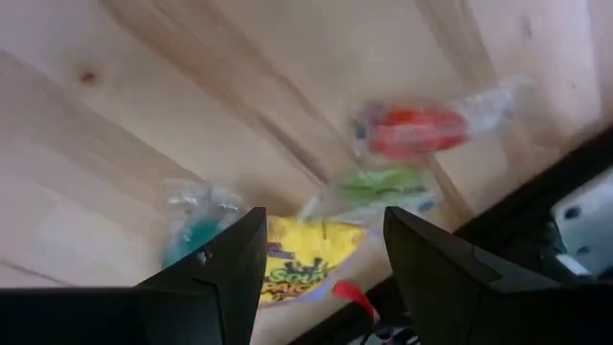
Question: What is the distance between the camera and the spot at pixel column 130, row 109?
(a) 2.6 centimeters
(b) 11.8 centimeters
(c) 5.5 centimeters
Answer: (b) 11.8 centimeters

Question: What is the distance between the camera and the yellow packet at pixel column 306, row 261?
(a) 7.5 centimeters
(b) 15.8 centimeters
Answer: (b) 15.8 centimeters

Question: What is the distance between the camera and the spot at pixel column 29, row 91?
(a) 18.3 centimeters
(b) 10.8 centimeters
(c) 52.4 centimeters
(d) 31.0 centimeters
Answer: (b) 10.8 centimeters

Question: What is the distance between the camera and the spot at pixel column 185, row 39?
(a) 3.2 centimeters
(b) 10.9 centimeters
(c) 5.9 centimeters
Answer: (b) 10.9 centimeters

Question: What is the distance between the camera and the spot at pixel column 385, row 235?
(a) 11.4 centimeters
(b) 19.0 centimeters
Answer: (a) 11.4 centimeters

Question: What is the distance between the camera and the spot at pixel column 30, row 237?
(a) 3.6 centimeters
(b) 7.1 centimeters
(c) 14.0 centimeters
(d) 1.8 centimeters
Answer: (c) 14.0 centimeters

